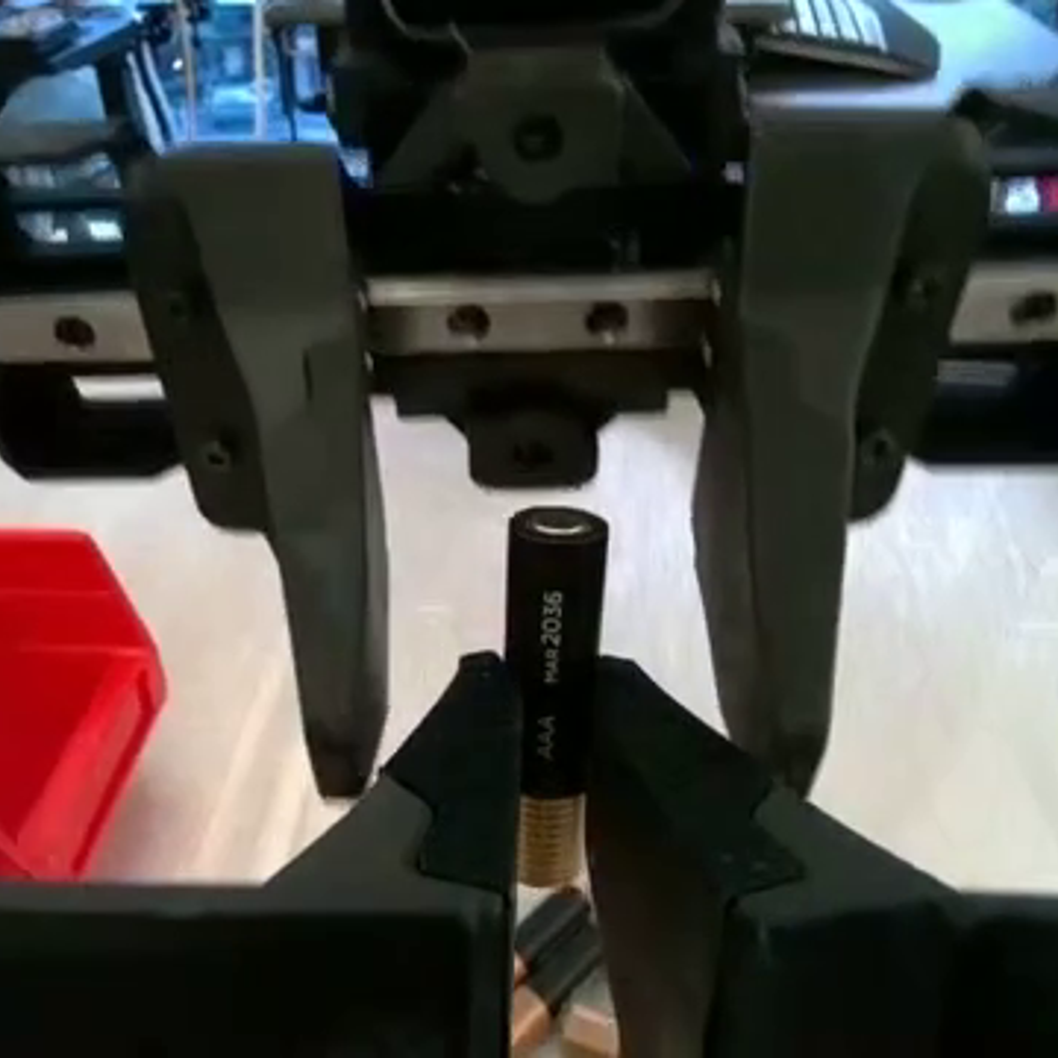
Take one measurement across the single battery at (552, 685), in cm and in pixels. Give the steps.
Real size ≈ 4.0 cm
Edge pixels: (545, 885), (559, 509)
Apparent size = √((559 − 545)² + (885 − 509)²) = 376 px
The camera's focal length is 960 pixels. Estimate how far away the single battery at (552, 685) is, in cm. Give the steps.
Depth = focal length × real size ÷ apparent size = 960 × 4.0 ÷ 376 = 10.2 cm
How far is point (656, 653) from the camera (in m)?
0.41
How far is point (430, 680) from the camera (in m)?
0.40
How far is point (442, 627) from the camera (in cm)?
42.8
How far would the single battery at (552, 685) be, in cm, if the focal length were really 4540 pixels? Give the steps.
Depth = focal length × real size ÷ apparent size = 4540 × 4.0 ÷ 376 = 48.3 cm
